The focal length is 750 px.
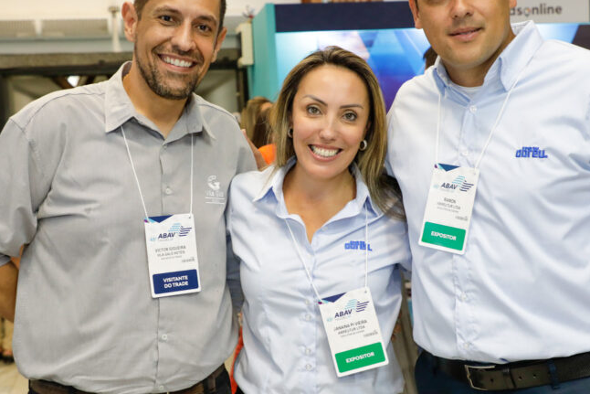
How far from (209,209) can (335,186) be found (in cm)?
34

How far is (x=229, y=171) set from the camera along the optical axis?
2.06 metres

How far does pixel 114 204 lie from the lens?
183 cm

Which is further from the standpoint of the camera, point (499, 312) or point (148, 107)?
point (148, 107)

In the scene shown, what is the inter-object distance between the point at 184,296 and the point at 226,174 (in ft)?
1.21

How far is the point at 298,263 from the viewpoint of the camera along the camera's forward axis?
1.88 m

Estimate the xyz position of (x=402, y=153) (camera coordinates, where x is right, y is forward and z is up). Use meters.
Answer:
(0.28, 1.92, 0.11)

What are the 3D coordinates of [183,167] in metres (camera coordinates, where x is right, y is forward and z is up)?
(-0.29, 1.94, 0.08)

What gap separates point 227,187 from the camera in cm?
205

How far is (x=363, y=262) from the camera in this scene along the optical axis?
74.3 inches

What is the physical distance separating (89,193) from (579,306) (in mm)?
1170

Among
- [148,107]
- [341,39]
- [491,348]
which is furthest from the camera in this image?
[341,39]

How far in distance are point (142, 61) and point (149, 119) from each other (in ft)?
0.47

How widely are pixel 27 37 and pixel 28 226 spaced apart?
6.37 m

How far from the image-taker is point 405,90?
6.62 ft

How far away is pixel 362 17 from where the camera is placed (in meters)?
6.53

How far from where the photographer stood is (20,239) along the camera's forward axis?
1.85m

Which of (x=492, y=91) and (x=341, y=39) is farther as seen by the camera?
(x=341, y=39)

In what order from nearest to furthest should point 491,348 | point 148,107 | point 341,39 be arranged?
point 491,348 < point 148,107 < point 341,39

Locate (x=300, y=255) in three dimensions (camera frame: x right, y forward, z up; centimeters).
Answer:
(1, 189, -15)

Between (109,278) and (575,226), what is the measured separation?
3.59 ft

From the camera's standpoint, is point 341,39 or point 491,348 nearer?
point 491,348

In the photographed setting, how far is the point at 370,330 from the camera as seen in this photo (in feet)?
6.00
